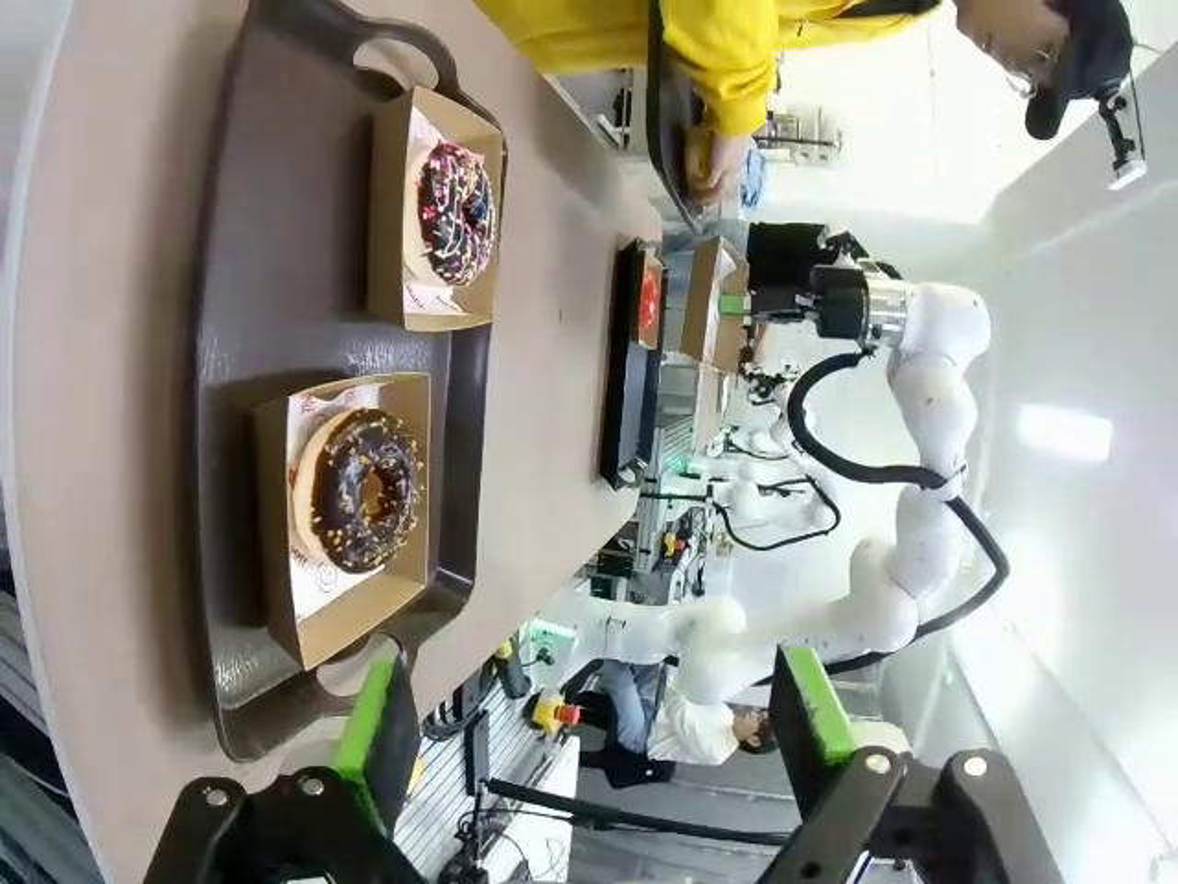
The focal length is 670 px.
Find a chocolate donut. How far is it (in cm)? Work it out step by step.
Pixel: (358, 479)
Opposite edges: (357, 409), (357, 571)
Size in the image = 571 − 409 = 162 px
Real size ≈ 8.8 cm
Depth = focal length × real size ÷ size in the image = 670 × 8.8 ÷ 162 = 36.4 cm
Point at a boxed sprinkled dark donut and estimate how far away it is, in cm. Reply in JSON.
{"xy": [345, 442], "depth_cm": 33.3}
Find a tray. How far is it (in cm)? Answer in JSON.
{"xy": [280, 323], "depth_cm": 31.4}
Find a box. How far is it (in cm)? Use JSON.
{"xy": [324, 608], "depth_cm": 35.7}
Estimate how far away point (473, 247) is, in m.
0.414
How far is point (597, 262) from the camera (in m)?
0.850
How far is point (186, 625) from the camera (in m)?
0.272
